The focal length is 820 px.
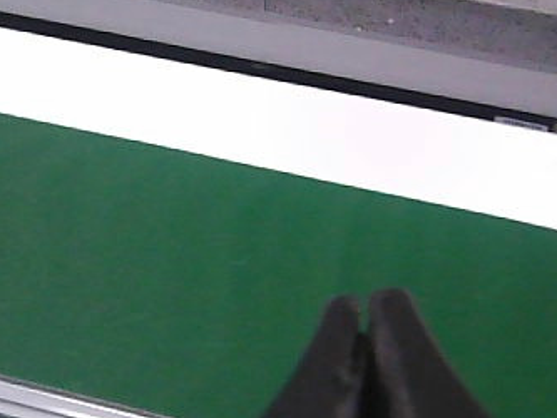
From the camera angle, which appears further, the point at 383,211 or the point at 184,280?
the point at 383,211

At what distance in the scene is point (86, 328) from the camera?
34.1cm

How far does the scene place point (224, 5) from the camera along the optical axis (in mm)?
566

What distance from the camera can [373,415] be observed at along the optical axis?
3.91 inches

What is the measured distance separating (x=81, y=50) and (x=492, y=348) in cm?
40.5

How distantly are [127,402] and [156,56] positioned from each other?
359mm

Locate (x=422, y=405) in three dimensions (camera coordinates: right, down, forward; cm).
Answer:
(1.5, 2.0, 8.5)

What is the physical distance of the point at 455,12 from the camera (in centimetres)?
51.9

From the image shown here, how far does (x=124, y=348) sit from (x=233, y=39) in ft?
1.03

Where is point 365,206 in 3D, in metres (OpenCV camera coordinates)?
(0.042, -0.001, 0.396)

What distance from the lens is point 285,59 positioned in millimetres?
594

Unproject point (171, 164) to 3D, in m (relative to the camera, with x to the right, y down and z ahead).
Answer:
(-0.053, -0.022, 0.417)

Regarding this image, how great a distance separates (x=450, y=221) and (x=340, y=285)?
6.8 cm

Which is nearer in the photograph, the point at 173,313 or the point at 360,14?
the point at 173,313

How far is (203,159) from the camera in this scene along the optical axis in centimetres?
42.0

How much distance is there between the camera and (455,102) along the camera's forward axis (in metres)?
0.58

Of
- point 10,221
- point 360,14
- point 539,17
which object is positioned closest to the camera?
point 10,221

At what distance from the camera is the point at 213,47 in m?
0.60

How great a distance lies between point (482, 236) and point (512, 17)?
196 millimetres

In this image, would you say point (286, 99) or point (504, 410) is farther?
point (286, 99)

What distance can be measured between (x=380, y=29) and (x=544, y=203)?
158 mm

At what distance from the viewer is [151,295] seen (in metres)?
0.35

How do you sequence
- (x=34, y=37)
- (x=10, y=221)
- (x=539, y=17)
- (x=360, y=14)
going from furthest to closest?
(x=34, y=37)
(x=360, y=14)
(x=539, y=17)
(x=10, y=221)
